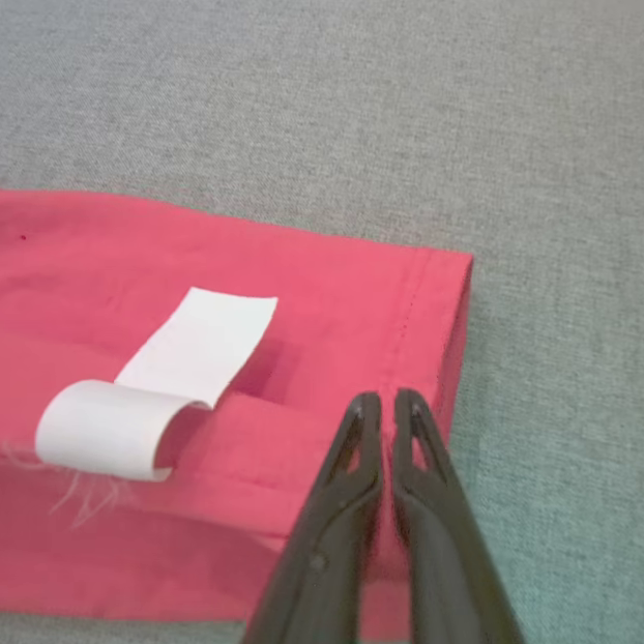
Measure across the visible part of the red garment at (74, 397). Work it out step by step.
True size: about 12.9 cm
Opposite edges: (52, 613), (96, 194)
Size in pixels = sqrt((96 - 52)^2 + (613 - 194)^2) = 421 px
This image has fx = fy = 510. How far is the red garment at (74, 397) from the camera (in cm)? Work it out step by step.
Depth = focal length * true size / size in pixels = 510 * 12.9 / 421 = 15.6 cm
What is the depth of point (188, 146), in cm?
18.9
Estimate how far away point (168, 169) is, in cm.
18.5
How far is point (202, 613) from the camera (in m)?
0.14
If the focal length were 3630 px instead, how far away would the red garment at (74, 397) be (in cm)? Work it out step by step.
Depth = focal length * true size / size in pixels = 3630 * 12.9 / 421 = 111.2 cm
